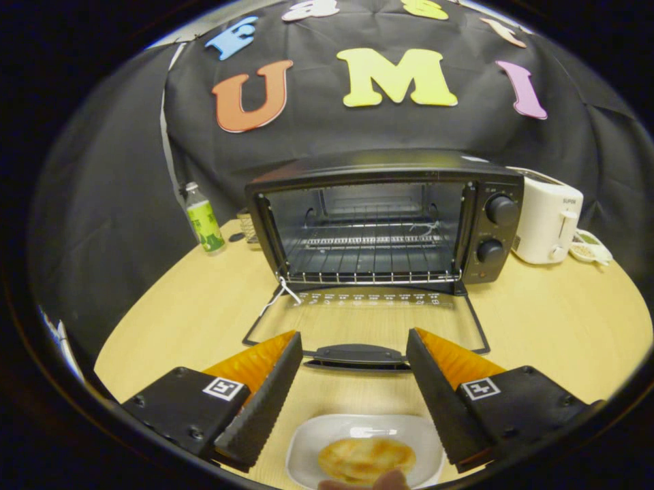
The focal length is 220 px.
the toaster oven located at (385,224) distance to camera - 41.7 centimeters.
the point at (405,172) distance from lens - 20.1 centimeters.
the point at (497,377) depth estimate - 5.5 centimeters.
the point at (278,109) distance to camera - 55.2 centimeters.
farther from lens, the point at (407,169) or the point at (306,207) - The point at (306,207).
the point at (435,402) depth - 6.7 centimeters.
